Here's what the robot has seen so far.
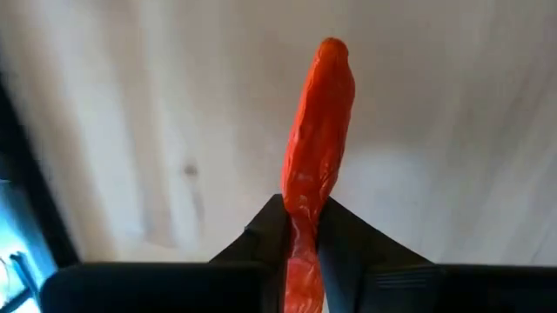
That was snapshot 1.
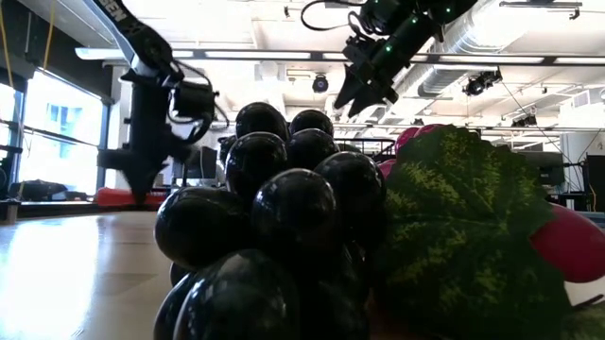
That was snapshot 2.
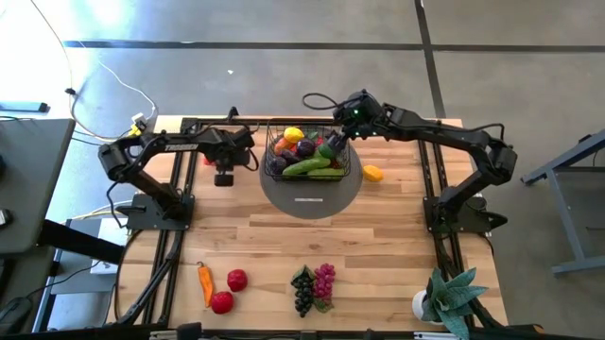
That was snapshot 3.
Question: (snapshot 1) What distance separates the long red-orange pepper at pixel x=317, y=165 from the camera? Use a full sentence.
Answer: From where the picture was taken, the long red-orange pepper at pixel x=317, y=165 is about 3.2 inches away.

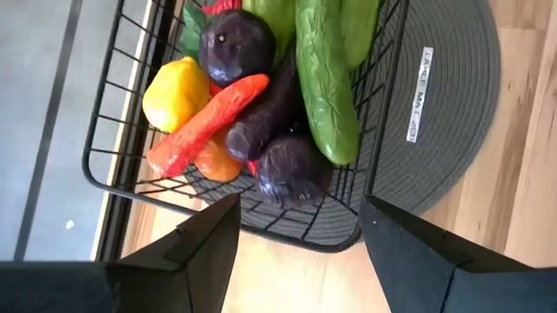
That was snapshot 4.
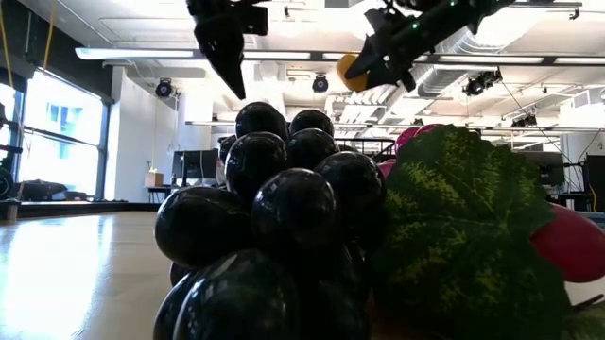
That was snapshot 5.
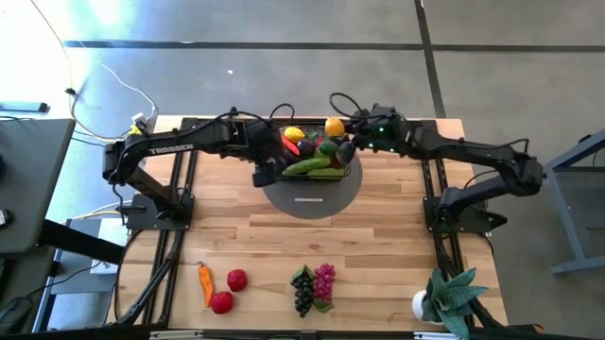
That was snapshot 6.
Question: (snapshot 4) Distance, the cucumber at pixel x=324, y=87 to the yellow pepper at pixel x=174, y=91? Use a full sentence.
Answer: Going straight from the cucumber at pixel x=324, y=87 to the yellow pepper at pixel x=174, y=91 covers 5.2 inches.

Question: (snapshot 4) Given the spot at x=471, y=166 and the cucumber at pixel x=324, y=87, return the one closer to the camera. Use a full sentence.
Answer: Comparing the spot at x=471, y=166 and the cucumber at pixel x=324, y=87, the smaller distance from the camera belongs to the cucumber at pixel x=324, y=87.

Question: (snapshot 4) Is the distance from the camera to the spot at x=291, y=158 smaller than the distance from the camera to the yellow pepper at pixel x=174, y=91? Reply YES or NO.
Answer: YES.

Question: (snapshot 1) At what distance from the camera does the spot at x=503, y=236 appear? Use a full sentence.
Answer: The distance between the camera and the spot at x=503, y=236 comes out to 4.8 inches.

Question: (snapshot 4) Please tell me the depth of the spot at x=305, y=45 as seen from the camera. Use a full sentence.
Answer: Relative to the camera, the spot at x=305, y=45 sits at a depth of 8.1 inches.

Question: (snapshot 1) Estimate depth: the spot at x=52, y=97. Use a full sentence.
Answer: The range from the camera to the spot at x=52, y=97 is 6.1 inches.

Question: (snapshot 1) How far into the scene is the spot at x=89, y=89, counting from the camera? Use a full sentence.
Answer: The spot at x=89, y=89 lies at roughly 5.7 inches from the camera.

